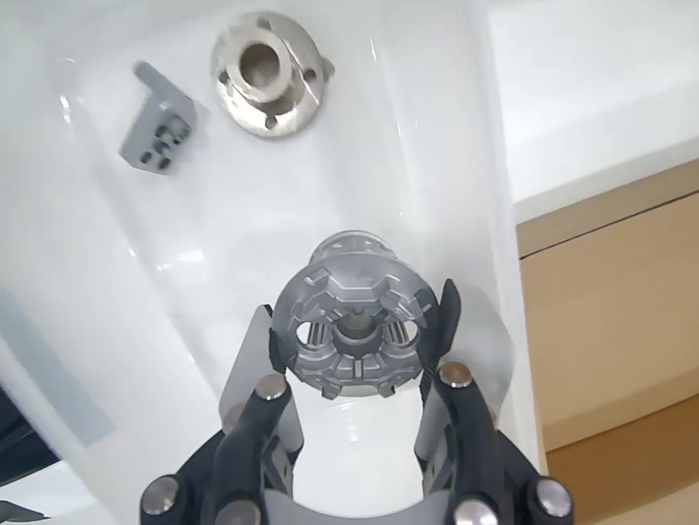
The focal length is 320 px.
How wide must the gripper open to fit around the round metal flange at pixel (267, 69) in centimetres? -> 5.9 cm
What is the depth value of the round metal flange at pixel (267, 69) in centimetres? -> 15.8 cm
